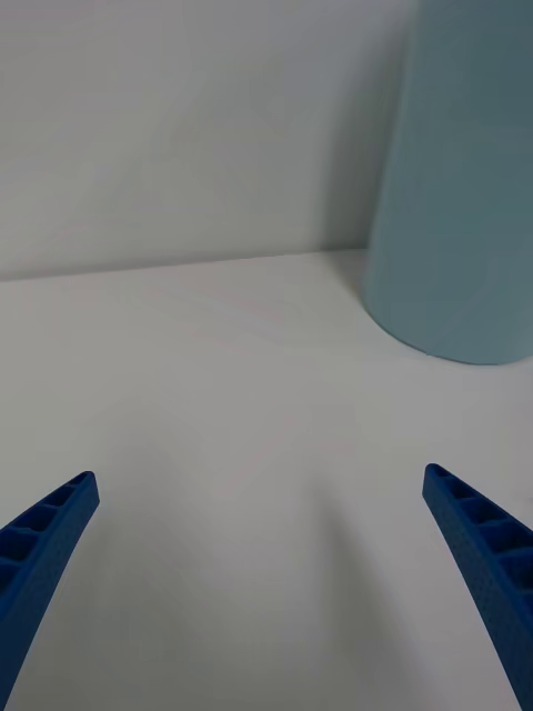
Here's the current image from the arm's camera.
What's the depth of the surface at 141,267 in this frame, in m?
0.380 metres.
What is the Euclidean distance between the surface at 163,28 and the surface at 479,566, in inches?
13.0 inches.
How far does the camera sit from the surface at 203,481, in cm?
22.3 centimetres.
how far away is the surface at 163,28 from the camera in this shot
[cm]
27.4 centimetres.
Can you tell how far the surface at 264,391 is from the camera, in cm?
27.2 centimetres.
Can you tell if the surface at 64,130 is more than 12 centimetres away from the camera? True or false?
True.
